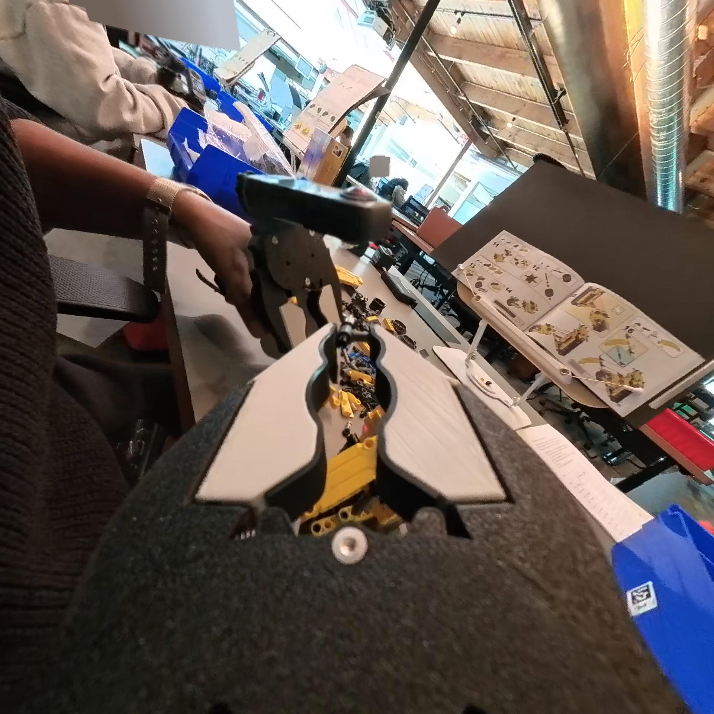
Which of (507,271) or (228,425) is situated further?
(507,271)

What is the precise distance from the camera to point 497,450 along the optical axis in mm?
74

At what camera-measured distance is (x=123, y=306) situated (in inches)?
13.90

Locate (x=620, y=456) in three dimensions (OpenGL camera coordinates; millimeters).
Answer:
(2980, -1121, -3388)

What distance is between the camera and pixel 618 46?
2639 mm

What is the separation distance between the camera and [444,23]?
193.26 inches

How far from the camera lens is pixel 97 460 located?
233 mm

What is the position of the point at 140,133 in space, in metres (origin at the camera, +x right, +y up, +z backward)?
(-0.552, 0.569, -0.762)

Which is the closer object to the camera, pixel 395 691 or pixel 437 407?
pixel 395 691

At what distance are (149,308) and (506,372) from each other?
13.448 feet

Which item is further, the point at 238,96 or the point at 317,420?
the point at 238,96

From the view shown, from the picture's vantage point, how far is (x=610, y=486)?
605 mm

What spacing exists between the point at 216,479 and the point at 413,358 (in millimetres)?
72

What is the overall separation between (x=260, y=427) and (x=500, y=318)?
528 millimetres

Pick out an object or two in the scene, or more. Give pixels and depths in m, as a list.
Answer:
- printed sheet [579,483]: 0.534 m
- open instruction booklet [579,328]: 0.467 m
- blue bin [672,602]: 0.278 m

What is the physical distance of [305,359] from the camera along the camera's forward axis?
10.8cm

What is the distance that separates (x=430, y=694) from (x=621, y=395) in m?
0.539

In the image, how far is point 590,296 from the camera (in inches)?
18.66
